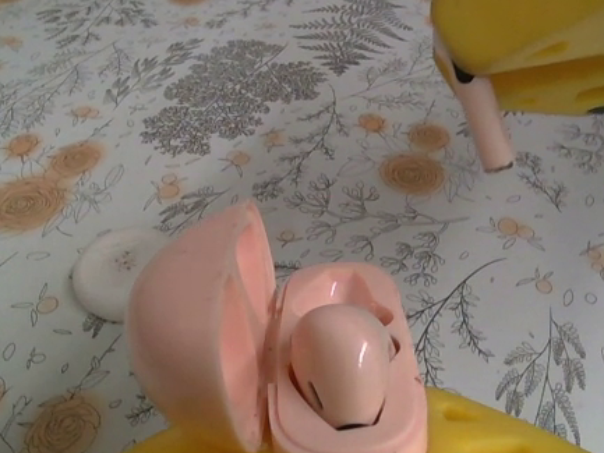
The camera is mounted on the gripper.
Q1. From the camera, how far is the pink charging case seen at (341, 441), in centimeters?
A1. 6.3

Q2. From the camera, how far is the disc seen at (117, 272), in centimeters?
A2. 24.7

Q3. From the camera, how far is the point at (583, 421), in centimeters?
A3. 21.4

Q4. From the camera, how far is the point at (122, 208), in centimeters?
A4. 30.6

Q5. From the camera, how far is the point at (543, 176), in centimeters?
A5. 32.2

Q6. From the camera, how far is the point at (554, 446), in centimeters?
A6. 6.6

